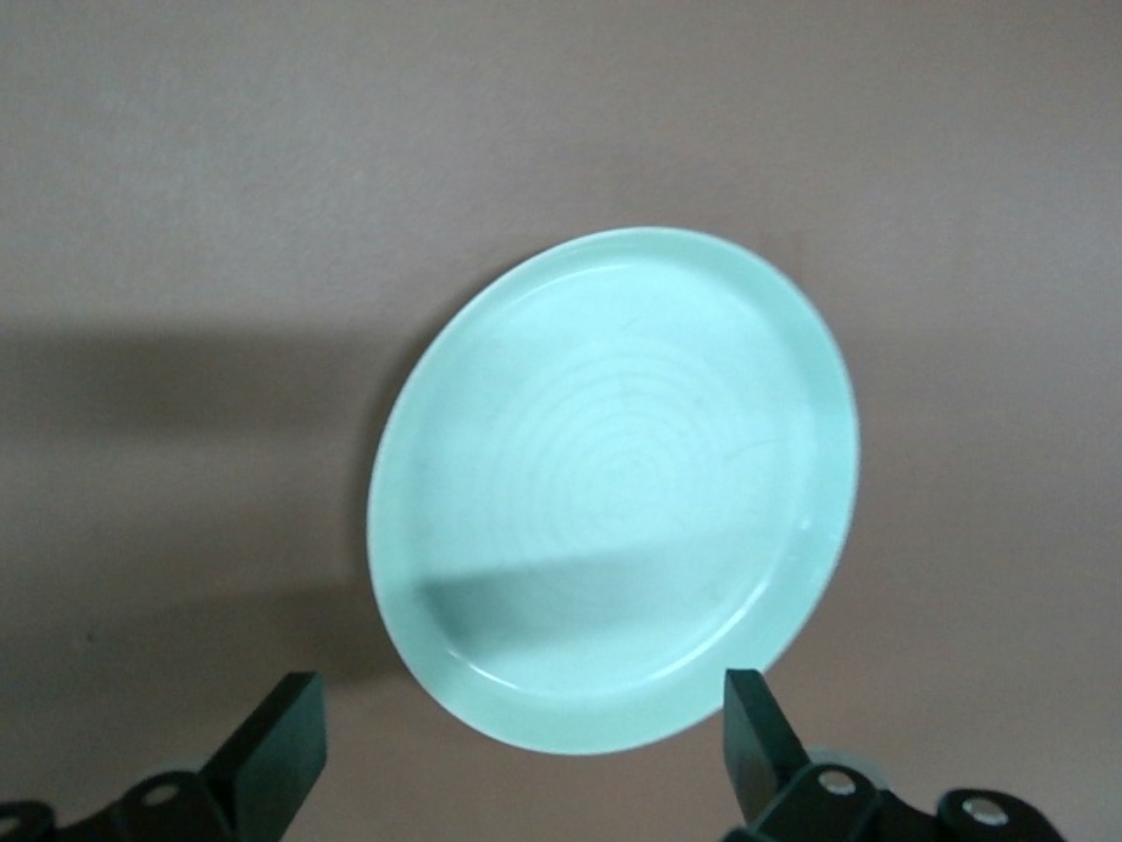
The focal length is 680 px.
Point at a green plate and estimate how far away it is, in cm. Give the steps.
Position in the image: (614, 486)
Edges: (421, 682), (805, 298)
Size in the image = sqrt((805 - 421)^2 + (682 - 298)^2) = 543 px
True size: about 19.1 cm
Depth = focal length * true size / size in the image = 680 * 19.1 / 543 = 23.9 cm
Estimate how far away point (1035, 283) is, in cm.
30.9
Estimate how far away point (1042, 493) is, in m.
0.344
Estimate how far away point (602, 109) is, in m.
0.215
